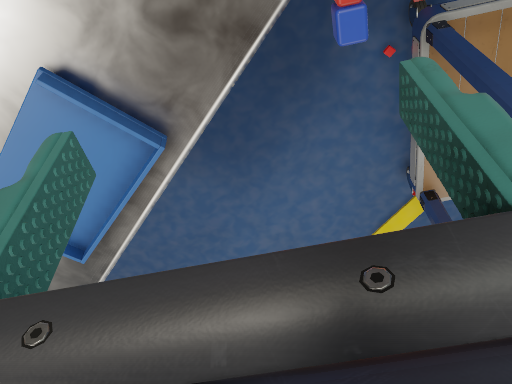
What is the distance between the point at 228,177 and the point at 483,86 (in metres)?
0.895

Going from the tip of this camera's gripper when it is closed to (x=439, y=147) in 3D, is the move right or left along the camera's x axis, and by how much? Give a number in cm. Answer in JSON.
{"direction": "right", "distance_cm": 5.5}

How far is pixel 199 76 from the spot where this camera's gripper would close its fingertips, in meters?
0.272

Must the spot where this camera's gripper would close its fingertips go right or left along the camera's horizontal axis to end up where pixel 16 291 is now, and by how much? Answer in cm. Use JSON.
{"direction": "left", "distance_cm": 5.2}

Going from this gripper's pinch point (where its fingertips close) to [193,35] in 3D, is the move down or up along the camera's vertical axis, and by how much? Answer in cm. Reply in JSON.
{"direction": "up", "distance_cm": 11.3}

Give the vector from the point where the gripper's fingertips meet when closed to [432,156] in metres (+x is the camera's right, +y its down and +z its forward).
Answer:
(0.056, 0.014, -0.030)

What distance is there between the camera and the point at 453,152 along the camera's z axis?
0.344 feet

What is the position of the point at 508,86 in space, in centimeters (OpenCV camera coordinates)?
(45.1, -18.8, 77.6)

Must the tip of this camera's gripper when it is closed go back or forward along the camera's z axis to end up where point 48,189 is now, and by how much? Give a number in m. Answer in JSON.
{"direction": "back", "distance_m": 0.023}

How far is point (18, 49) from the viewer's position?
0.383 metres

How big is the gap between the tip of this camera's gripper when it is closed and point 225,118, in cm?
125.8

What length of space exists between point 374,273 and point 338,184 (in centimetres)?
153.8

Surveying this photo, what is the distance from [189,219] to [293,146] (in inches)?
19.45

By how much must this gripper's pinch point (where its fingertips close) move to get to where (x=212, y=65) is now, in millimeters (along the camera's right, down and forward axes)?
(-33, -92, 248)

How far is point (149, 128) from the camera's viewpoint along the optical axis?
1.415 feet

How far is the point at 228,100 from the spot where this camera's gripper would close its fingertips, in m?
1.229

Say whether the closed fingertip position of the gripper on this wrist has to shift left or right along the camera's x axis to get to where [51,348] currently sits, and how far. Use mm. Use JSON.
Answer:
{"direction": "left", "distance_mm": 22}

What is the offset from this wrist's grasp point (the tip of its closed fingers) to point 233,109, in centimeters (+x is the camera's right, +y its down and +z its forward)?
(-6.4, -23.6, 121.8)

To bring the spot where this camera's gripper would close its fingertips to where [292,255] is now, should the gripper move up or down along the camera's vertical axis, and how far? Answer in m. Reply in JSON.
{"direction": "down", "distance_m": 0.034}

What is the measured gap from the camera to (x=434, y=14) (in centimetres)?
107.6
